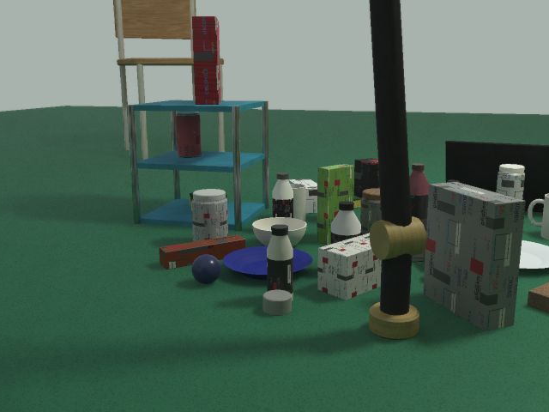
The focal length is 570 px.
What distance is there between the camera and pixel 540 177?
158.5cm

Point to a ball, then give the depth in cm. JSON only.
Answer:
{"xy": [206, 269], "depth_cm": 108.3}

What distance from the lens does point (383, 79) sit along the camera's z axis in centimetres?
83.9

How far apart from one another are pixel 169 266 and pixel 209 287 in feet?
0.474

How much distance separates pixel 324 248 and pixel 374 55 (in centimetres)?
37.0

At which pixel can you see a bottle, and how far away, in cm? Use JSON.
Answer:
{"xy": [280, 260], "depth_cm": 99.5}

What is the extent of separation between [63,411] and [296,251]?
63.6cm

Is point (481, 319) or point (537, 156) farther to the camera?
point (537, 156)

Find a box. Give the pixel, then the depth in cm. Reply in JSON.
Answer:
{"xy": [330, 194], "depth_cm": 133.1}

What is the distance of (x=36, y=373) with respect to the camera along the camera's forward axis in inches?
31.03

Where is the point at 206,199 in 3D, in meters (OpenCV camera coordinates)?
(-0.156, -0.015, 1.311)

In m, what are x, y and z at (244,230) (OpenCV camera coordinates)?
(-0.079, 0.063, 1.484)

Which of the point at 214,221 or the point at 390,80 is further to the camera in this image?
the point at 214,221

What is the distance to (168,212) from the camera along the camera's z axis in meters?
1.619

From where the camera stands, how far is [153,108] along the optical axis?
1472mm

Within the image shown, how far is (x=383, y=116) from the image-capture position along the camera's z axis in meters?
0.845

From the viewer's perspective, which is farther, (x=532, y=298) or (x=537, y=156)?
(x=537, y=156)

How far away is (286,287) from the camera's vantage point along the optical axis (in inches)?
39.71

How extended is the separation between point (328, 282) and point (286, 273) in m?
0.095

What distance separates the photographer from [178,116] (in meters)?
1.582
